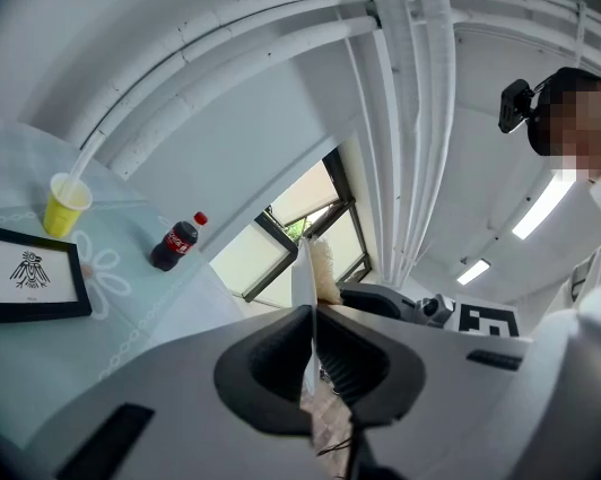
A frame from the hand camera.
**Question:** Is the point at (234, 130) or the point at (408, 147) the nearer one? Tell me briefly.
**Answer:** The point at (234, 130) is closer to the camera.

**Question:** If I'm looking through this camera, how far away is the point at (281, 305)? Tell me briefly.
**Answer:** 2474 mm.

**Question:** Measure how far the point at (455, 245) and the point at (395, 98) are from each other. Tell me briefly.
**Answer:** That's roughly 3318 mm.

**Question:** Between the point at (250, 168) and the point at (369, 223), which is nearer the lens? Tell me briefly.
**Answer:** Should be the point at (250, 168).

